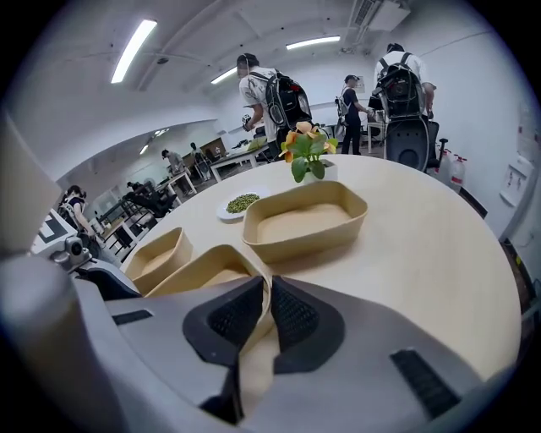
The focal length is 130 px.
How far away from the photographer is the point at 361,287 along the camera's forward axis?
4.22 inches

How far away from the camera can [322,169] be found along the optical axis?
0.624 feet

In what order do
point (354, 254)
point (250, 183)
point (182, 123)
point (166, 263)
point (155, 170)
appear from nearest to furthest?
point (354, 254), point (166, 263), point (250, 183), point (182, 123), point (155, 170)

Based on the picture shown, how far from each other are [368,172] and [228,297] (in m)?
0.41

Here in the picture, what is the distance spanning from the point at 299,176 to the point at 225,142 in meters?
5.85

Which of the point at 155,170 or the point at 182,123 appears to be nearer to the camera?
the point at 182,123

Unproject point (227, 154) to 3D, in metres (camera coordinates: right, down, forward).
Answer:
(-0.638, -0.904, 1.744)

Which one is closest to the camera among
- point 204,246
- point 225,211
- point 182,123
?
point 204,246

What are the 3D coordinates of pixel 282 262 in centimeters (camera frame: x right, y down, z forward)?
(1.6, 6.4, 16.4)

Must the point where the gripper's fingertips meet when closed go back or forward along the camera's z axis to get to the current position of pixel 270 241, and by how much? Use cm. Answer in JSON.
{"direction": "forward", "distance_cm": 9.5}

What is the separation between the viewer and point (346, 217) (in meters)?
0.18

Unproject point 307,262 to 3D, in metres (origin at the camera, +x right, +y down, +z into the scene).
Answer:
(0.047, 0.061, 0.153)

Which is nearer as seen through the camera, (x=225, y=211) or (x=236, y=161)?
(x=225, y=211)

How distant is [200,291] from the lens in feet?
0.23

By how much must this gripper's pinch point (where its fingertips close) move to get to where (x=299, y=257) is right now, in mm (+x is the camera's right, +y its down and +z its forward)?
(45, 3, 55)

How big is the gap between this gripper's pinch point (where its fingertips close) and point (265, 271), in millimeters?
59

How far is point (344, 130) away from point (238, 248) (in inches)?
129.71

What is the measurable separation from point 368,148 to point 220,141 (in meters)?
5.30

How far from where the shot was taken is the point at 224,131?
4517mm

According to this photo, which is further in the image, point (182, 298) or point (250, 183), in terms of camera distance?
point (250, 183)

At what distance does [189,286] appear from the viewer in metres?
0.15

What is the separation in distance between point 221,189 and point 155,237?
33.0 centimetres

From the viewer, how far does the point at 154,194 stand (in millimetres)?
2344

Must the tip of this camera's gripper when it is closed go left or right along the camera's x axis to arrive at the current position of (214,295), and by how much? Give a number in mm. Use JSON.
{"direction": "left", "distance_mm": 28}

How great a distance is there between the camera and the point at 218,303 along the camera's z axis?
60mm

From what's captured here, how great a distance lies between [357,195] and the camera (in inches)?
6.27

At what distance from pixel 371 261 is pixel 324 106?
465.8 centimetres
